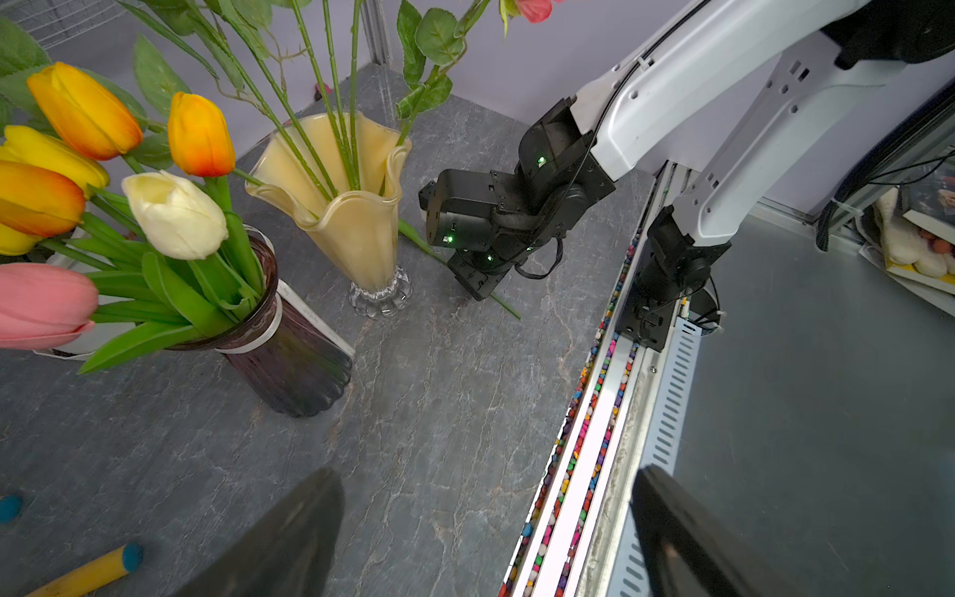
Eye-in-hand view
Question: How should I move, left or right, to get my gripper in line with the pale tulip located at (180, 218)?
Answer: left

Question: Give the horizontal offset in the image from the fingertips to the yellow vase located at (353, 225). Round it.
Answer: 5 inches to the left

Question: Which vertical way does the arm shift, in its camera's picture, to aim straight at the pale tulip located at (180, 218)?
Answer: up

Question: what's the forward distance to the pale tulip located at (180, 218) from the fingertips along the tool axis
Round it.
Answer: around 4 inches

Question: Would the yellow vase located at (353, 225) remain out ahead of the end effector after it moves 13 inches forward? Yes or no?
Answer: no

